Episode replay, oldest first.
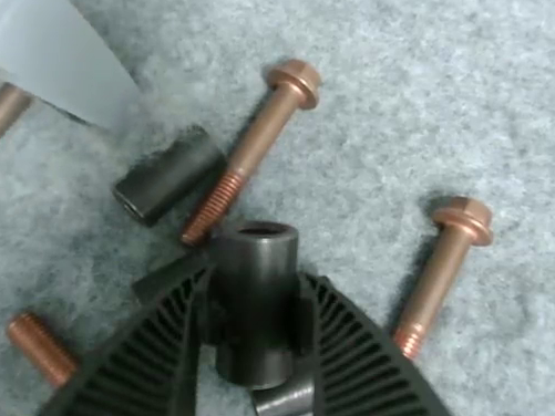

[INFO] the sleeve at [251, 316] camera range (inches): 4.5
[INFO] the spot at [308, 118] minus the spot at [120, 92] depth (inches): 1.3
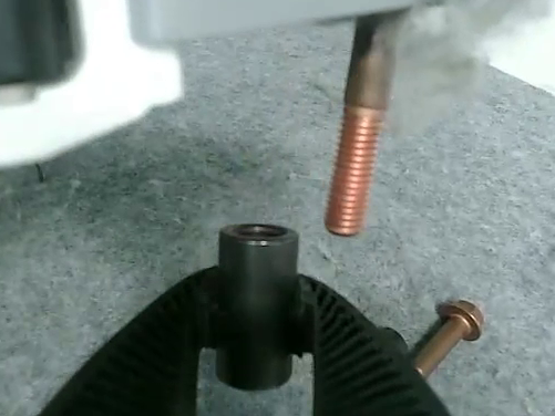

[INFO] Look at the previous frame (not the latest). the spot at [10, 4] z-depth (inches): 4.0
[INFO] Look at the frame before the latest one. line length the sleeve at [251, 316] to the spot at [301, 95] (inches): 3.3
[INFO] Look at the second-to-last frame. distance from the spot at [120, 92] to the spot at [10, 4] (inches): 1.7
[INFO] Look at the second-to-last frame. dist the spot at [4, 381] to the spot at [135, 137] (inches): 3.2
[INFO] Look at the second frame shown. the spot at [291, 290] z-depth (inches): 4.6
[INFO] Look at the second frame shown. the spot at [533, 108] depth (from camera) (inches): 15.3
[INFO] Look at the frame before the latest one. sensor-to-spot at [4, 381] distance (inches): 5.5
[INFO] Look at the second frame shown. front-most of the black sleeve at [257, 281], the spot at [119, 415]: spot at [119, 415]
